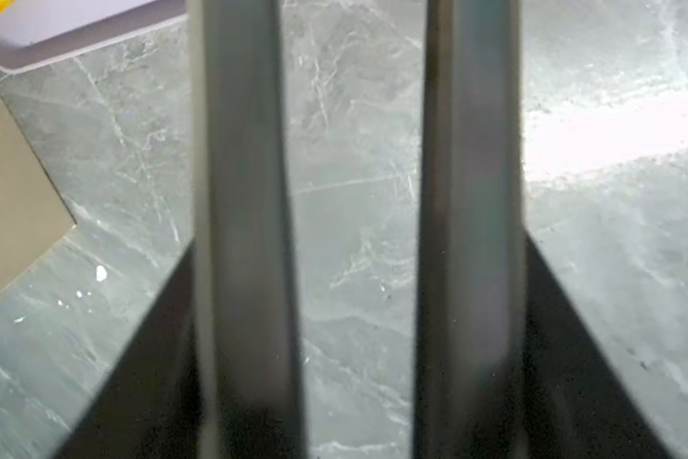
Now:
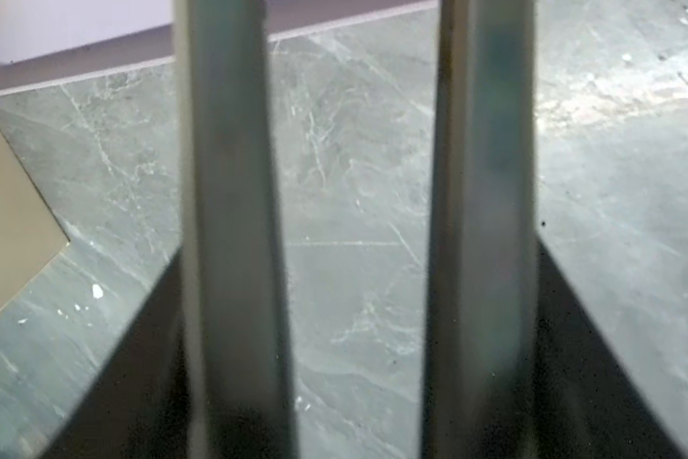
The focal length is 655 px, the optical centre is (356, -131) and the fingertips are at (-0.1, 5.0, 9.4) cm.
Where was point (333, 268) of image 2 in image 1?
[334, 210]
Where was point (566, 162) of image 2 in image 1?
[536, 75]
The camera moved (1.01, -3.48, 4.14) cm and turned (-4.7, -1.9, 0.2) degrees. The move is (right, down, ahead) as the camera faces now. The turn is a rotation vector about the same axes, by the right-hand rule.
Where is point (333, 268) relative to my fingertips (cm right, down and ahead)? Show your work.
In image 1: (334, 210)
Lens distortion: small
Corrected for the turn = (334, 210) rotated by (4.7, 1.9, -0.2) degrees = (357, 144)
Parallax in y = 144 - 268 = -124 px
Pixels from centre = 144 - (-131) = 275 px
Depth = (focal length × move down - pixels from centre × move ahead) / parallax = (655 × (-3.48) - 275 × 4.14) / (-124) = (-2279.4 - 1138.5) / (-124) = -3417.9 / (-124) = 27.6 cm
Right of the camera ≈ -1.0 cm
Down from the camera ≈ 15.8 cm
From the fingertips = (right, down, depth) - fingertips = (-1.0, 15.8, 27.6) - (-0.1, 5.0, 9.4) = (-0.9, 10.8, 18.2) cm
Would closing now pinch that exact spot? no
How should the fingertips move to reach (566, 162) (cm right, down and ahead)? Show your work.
In image 1: (536, 75)
Lens distortion: small
Corrected for the turn = (536, 75) rotated by (4.7, 1.9, -0.2) degrees = (556, 18)
Parallax in y = 18 - 162 = -144 px
Pixels from centre = 18 - (-131) = 149 px
Depth = (focal length × move down - pixels from centre × move ahead) / parallax = (655 × (-3.48) - 149 × 4.14) / (-144) = (-2279.4 - 616.86) / (-144) = -2896.26 / (-144) = 20.1 cm
Right of the camera ≈ 6.4 cm
Down from the camera ≈ 8.5 cm
From the fingertips = (right, down, depth) - fingertips = (6.4, 8.5, 20.1) - (-0.1, 5.0, 9.4) = (6.5, 3.5, 10.7) cm
Would closing now pinch that exact spot? no
